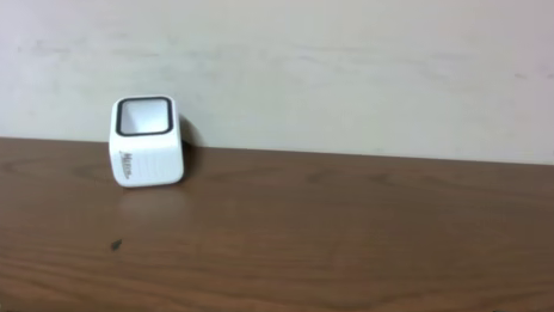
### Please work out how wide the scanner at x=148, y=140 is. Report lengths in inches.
3.3 in.

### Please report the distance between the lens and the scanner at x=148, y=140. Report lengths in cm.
46.6 cm.

